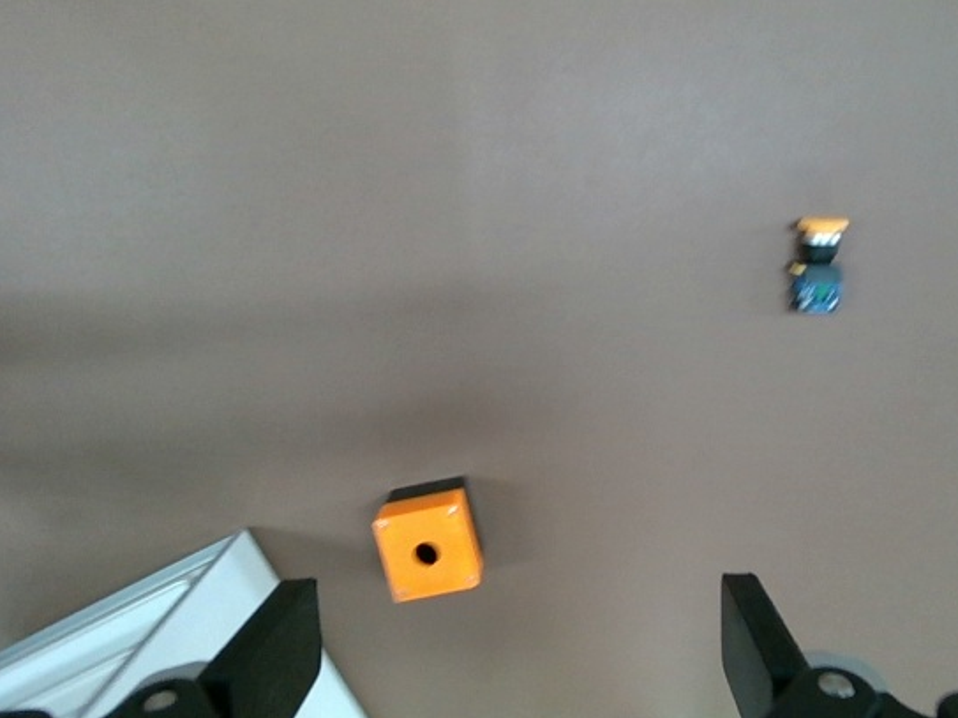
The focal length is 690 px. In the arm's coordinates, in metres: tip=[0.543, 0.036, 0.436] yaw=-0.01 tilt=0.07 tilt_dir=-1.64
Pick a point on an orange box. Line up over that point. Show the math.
Orange box: pixel (426, 535)
Spot straight below the gripper: (549, 314)
Offset right in the image ≈ -0.104 m
Offset up in the image ≈ -0.176 m
Image right, in the arm's axes = (cos(yaw), sin(yaw)) = (cos(-0.01), sin(-0.01)) = (1.000, -0.010)
Image up, in the arm's axes = (-sin(yaw), cos(yaw)) = (0.010, 1.000)
Move = offset right × image right + offset up × image up = -0.104 × (1.000, -0.010) + (-0.176) × (0.010, 1.000) = (-0.106, -0.175) m
New position = tip + move = (0.543, 0.036) + (-0.106, -0.175) = (0.437, -0.139) m
Length of the move = √((-0.106)² + (-0.175)²) = 0.205 m
Lined up already (within 0.02 m)? 0.205 ≥ 0.02, so no
